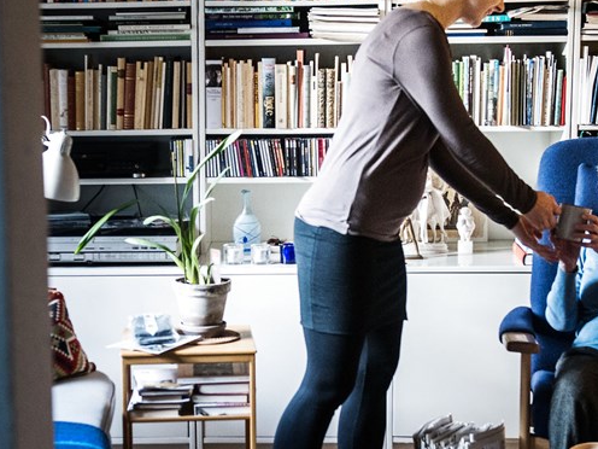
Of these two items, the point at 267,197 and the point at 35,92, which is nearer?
the point at 35,92

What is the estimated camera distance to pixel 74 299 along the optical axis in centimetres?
350

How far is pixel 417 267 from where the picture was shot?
348 centimetres

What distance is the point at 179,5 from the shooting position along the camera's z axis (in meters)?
3.56

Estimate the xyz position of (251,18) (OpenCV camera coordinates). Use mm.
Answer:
(-165, -711, 3579)

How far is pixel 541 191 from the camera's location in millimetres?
2900

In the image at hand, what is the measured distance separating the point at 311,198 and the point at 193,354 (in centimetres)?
69

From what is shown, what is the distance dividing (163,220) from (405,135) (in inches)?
54.8

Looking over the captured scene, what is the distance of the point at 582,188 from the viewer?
2.96m

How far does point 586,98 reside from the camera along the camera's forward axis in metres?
3.60

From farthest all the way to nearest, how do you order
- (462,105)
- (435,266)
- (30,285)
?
1. (435,266)
2. (462,105)
3. (30,285)

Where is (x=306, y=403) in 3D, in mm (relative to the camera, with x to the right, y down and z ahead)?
(19, 438, 2565)

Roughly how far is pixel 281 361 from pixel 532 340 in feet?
3.41

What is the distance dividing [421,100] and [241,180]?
141 centimetres

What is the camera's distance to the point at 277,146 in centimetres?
365

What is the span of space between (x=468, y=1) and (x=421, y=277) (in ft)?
3.96

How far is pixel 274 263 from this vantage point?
356cm

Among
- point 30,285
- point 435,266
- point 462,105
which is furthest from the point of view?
point 435,266

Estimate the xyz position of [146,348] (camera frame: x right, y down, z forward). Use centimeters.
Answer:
(-43, 35, 296)

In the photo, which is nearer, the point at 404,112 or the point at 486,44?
the point at 404,112

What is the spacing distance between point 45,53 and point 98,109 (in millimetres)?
334

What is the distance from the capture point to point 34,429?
1207 millimetres

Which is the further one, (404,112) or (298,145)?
(298,145)
